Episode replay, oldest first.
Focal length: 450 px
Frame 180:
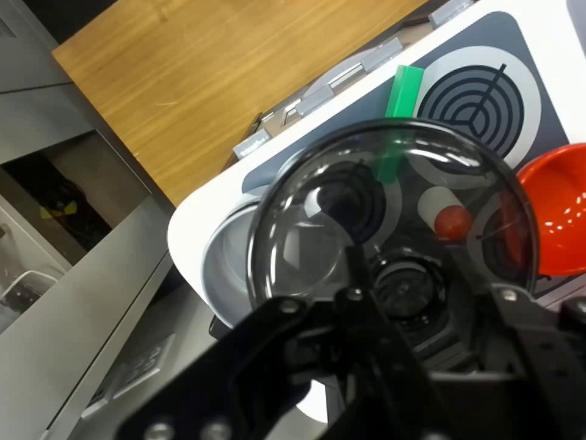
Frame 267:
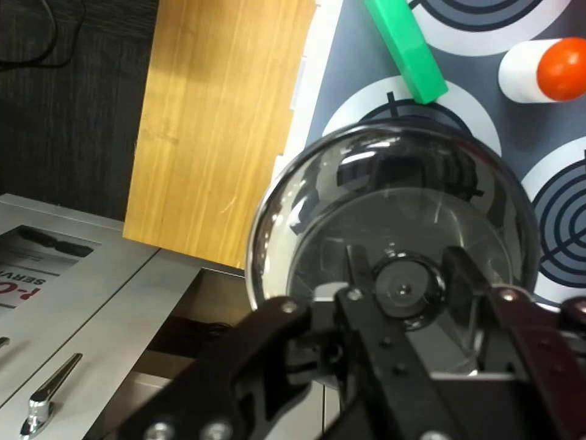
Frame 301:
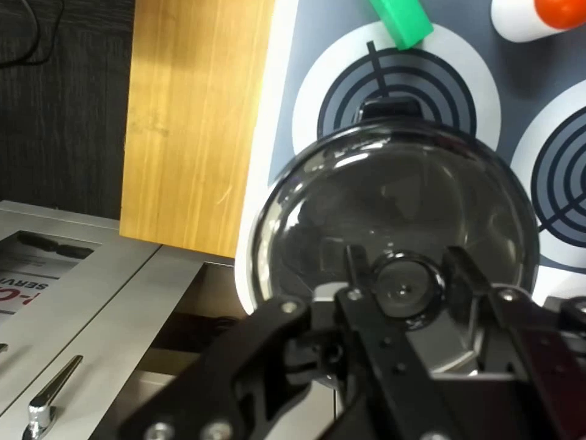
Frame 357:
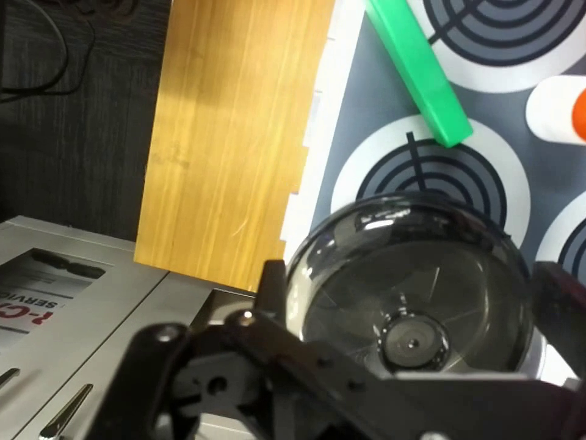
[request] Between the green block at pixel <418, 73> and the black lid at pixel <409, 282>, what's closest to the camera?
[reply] the black lid
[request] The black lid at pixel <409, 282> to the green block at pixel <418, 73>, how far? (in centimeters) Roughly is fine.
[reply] ~11 centimeters
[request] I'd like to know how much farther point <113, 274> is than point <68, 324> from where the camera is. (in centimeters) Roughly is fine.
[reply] ~21 centimeters
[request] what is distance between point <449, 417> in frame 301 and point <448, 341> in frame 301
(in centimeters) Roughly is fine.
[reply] ~12 centimeters
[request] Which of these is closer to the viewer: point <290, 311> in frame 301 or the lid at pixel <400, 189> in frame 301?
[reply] point <290, 311> in frame 301
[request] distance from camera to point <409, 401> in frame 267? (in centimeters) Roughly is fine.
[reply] ~8 centimeters
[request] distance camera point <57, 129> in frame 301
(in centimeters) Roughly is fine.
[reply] ~113 centimeters
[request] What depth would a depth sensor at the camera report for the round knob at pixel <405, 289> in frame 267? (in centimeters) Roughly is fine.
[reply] ~17 centimeters
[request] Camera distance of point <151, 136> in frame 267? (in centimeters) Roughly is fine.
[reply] ~81 centimeters
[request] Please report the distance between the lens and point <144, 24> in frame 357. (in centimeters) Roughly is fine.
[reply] ~106 centimeters
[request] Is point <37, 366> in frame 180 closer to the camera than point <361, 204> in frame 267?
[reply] no
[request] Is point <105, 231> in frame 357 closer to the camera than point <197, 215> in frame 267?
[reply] no
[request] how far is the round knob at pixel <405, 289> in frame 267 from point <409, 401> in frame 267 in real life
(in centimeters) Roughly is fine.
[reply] ~9 centimeters
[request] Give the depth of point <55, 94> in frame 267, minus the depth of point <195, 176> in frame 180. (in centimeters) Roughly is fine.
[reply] 18 centimeters
